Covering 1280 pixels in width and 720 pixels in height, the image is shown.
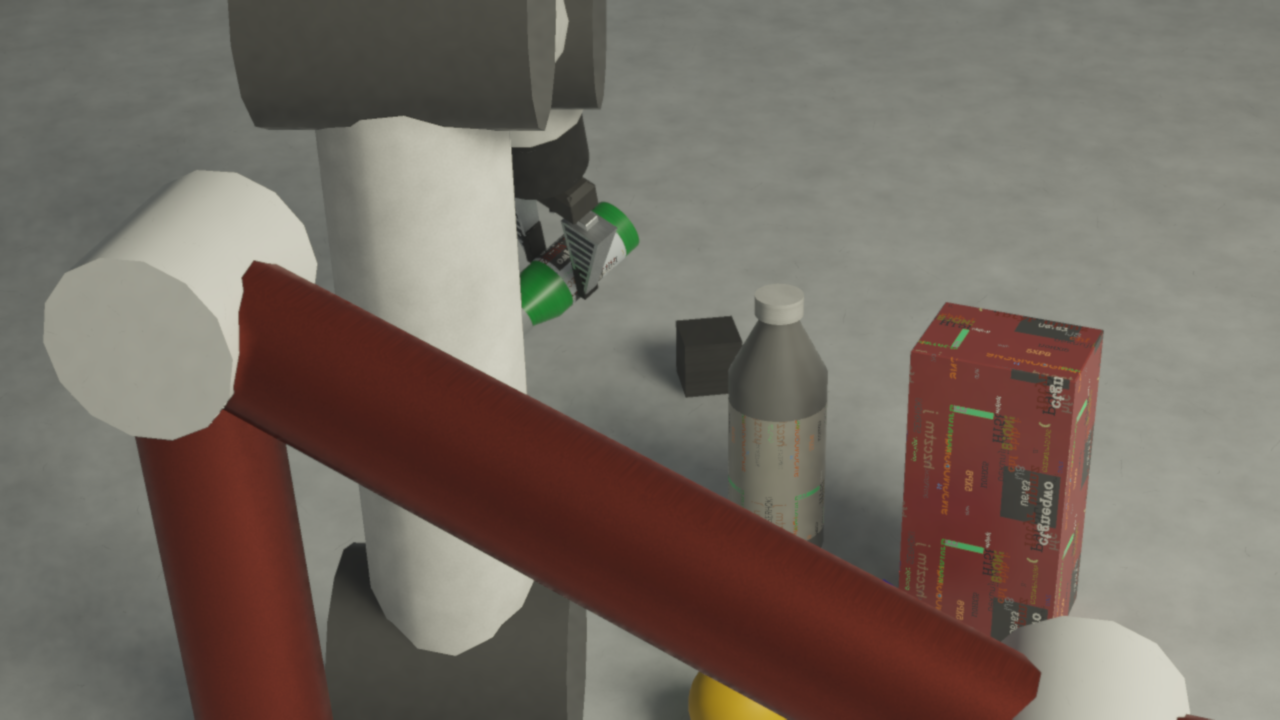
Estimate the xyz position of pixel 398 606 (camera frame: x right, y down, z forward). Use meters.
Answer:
(-0.114, 0.116, 0.939)

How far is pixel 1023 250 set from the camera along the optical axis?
1.67m

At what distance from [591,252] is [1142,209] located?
59.5 centimetres

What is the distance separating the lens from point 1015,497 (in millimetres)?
1138

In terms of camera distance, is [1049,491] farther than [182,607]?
Yes

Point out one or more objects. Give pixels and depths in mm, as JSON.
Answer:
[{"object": "bottle", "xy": [779, 418], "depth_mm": 1217}, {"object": "cube", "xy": [706, 354], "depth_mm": 1448}]

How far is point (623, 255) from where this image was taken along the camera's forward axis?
1474mm

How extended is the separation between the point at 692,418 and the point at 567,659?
0.51m

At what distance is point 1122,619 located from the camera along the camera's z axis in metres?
1.21

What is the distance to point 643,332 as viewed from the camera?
5.102 ft

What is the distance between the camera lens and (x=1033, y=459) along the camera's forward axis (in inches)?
44.15

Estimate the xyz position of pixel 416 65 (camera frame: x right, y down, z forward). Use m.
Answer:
(-0.087, -0.114, 0.769)

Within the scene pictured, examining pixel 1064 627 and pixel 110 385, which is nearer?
pixel 1064 627

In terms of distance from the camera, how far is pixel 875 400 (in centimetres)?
145.4

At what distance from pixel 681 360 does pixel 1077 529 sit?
0.38 metres

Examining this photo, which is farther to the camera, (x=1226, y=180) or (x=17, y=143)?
(x=17, y=143)

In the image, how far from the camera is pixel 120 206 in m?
1.79

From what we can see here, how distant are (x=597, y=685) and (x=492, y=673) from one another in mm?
232
